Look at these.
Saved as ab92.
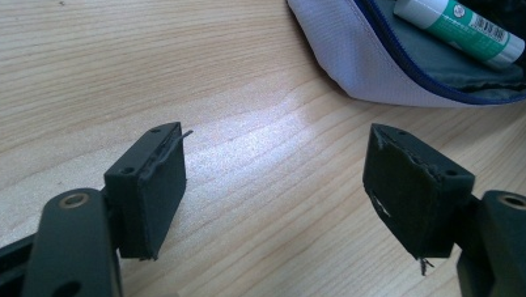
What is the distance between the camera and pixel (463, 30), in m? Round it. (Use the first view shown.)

0.21 m

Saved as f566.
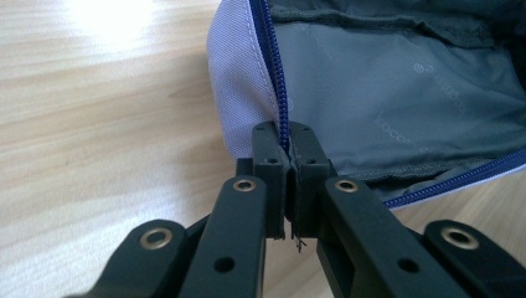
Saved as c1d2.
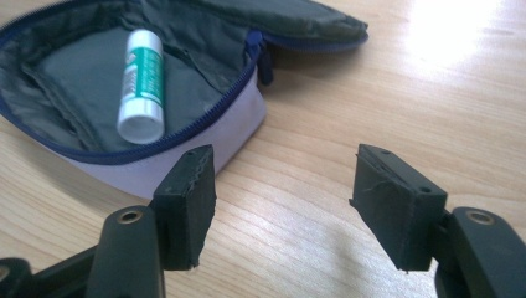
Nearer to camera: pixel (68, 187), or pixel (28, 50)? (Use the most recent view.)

pixel (68, 187)

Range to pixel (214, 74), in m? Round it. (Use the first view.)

0.14 m

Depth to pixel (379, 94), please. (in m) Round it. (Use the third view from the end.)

0.15 m

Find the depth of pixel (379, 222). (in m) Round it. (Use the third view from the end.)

0.14 m

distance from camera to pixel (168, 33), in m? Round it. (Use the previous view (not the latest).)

0.25 m

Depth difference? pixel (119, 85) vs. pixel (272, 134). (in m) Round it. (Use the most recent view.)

0.04 m

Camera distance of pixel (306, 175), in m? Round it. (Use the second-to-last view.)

0.08 m

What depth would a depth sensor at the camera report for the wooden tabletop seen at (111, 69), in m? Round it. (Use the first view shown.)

0.13 m

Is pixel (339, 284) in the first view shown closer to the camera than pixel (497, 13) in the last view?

yes

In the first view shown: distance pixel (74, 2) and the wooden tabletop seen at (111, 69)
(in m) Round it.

0.04 m

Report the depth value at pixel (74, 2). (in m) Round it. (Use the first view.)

0.13 m

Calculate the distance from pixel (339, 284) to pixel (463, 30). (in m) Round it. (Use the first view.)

0.20 m

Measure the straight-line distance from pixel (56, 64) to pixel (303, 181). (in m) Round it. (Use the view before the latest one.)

0.21 m

